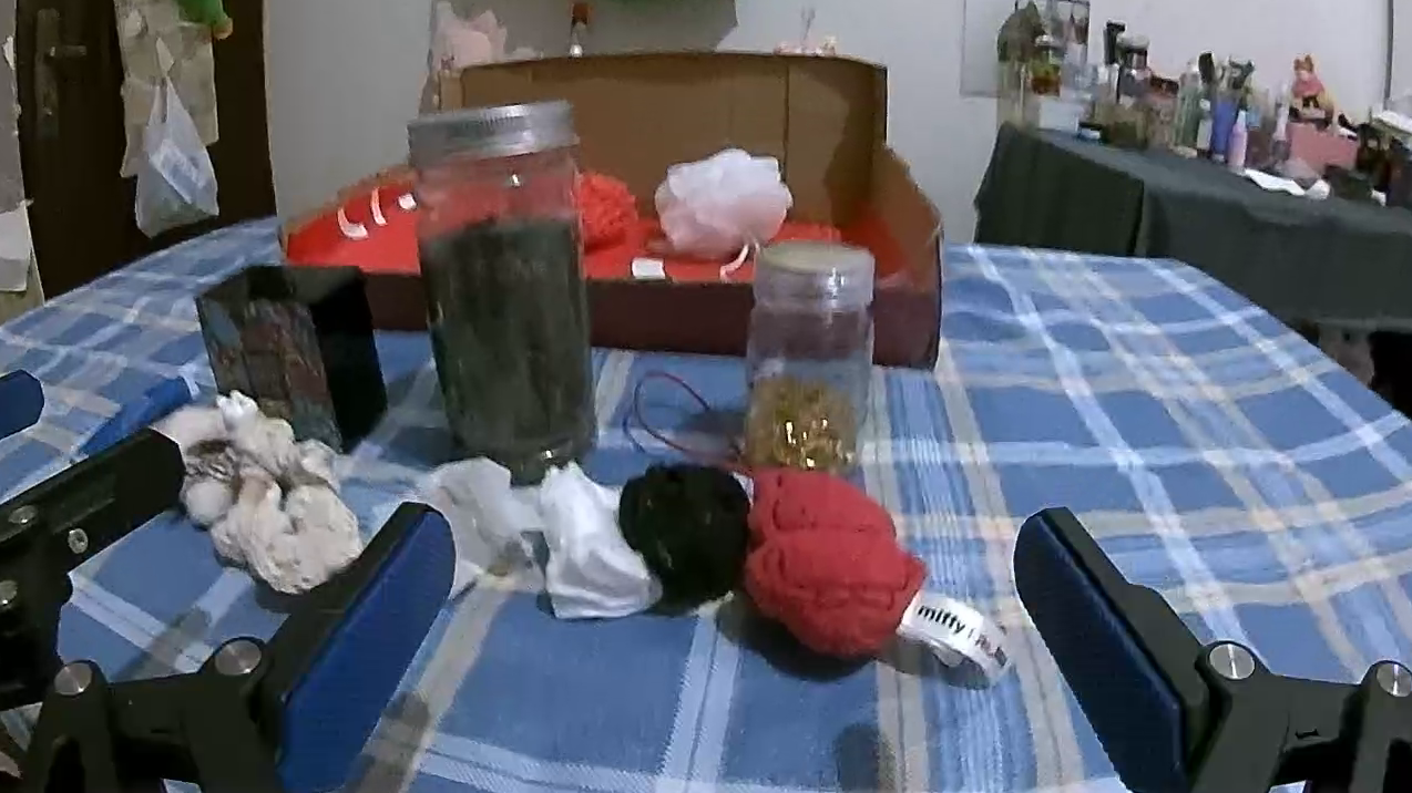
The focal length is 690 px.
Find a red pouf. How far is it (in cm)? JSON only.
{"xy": [831, 572], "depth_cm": 15.5}
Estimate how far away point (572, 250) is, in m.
0.222
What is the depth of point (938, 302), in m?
0.306
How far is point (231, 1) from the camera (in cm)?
126.0
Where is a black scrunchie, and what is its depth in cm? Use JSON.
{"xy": [683, 517], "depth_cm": 17.7}
